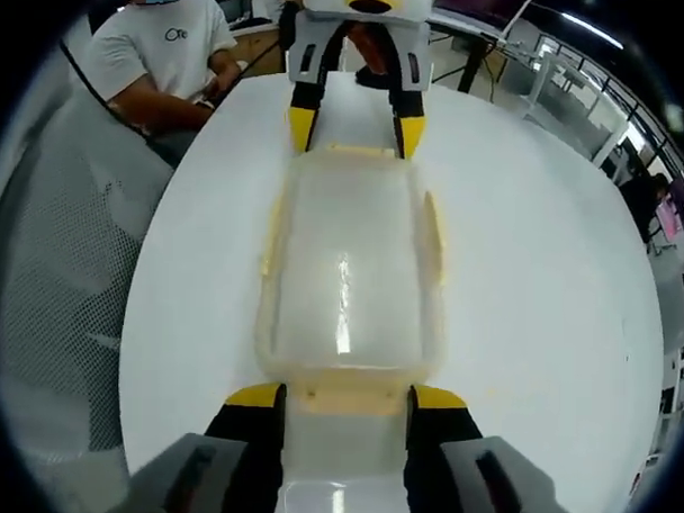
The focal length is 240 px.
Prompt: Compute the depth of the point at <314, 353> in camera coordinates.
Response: roughly 4.8 in

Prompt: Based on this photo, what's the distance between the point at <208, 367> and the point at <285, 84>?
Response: roughly 14.4 in

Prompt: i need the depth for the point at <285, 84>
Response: roughly 11.0 in

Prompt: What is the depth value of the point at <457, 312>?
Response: roughly 5.7 in

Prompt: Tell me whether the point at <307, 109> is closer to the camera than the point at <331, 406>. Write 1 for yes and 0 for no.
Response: 0

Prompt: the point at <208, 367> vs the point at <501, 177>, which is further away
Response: the point at <501, 177>

